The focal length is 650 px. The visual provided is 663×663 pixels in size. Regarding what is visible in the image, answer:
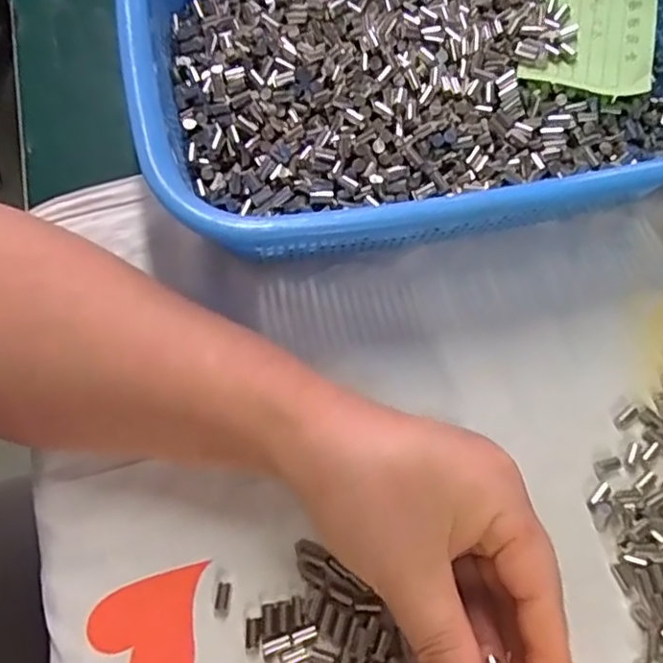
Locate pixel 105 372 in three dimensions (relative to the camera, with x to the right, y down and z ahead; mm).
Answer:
(-81, 14, 236)

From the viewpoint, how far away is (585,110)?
0.315 metres

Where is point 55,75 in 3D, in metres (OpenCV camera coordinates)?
(-0.157, -0.146, 0.359)

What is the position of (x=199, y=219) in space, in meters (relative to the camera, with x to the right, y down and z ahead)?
(-0.050, -0.043, 0.244)

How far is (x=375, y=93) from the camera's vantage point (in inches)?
11.82

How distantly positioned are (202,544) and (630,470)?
0.625 ft

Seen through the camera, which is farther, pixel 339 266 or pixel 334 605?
pixel 339 266

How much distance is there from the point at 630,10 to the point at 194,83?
227 millimetres

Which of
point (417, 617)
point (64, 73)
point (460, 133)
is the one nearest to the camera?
point (417, 617)

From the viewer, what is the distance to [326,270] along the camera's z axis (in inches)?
12.58

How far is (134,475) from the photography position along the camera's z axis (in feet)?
0.940

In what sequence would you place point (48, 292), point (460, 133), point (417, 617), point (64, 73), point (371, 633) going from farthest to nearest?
point (64, 73)
point (460, 133)
point (371, 633)
point (48, 292)
point (417, 617)

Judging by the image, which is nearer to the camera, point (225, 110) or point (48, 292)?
point (48, 292)

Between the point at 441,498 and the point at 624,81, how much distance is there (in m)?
0.229

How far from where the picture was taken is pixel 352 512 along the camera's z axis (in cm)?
22.1

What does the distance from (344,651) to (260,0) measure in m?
0.307

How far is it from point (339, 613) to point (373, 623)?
0.047ft

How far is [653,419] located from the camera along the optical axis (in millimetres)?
304

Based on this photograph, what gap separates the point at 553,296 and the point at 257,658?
20.7 cm

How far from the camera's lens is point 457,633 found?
0.218m

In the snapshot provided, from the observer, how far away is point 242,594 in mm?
275

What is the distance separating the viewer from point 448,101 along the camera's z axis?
306 millimetres

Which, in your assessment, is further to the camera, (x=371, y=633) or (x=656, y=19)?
(x=656, y=19)
